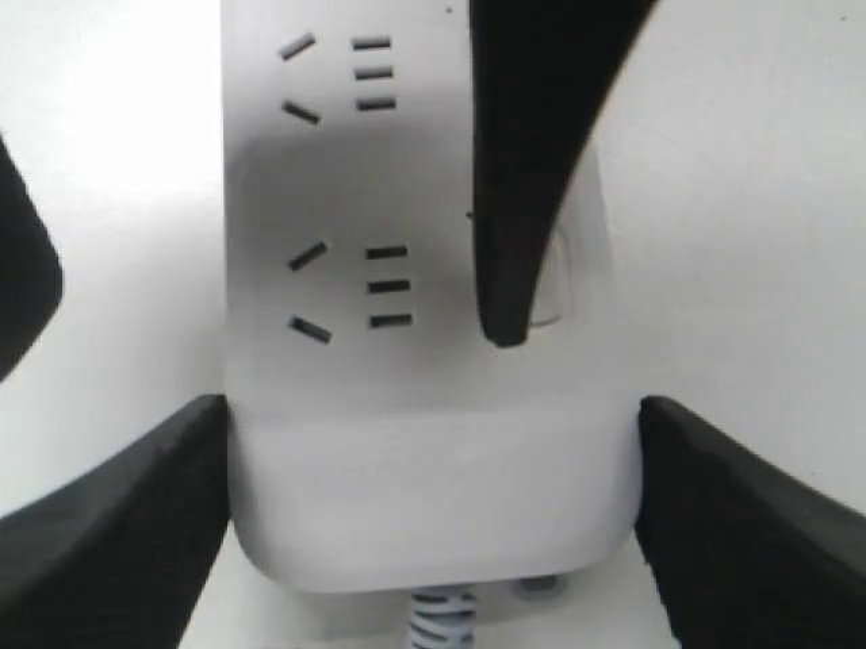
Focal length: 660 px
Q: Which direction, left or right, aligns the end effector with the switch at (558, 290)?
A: Right
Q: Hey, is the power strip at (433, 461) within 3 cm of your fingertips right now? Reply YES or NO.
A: YES
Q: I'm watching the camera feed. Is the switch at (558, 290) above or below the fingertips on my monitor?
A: Above
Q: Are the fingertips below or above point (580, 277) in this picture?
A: Below
